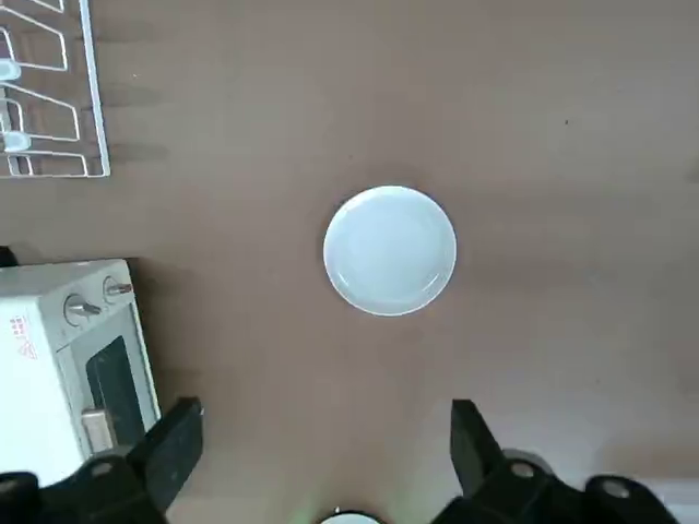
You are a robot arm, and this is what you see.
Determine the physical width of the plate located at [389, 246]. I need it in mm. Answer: 184
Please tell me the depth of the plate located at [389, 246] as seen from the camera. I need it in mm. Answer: 599
